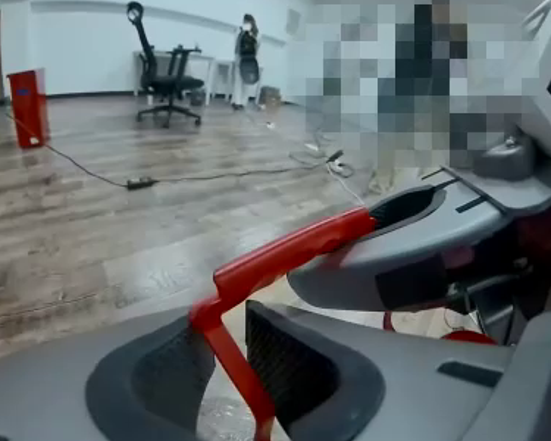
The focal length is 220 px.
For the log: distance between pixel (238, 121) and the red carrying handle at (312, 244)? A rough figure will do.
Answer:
2.8 m
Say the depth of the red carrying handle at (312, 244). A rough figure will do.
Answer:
0.1 m
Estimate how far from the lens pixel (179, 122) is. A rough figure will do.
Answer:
2.0 m
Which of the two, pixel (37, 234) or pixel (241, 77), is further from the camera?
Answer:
pixel (241, 77)
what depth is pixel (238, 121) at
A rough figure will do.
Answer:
2.6 m
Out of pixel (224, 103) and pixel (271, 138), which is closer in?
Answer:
pixel (271, 138)
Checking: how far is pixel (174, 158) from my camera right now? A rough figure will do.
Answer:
1.3 m
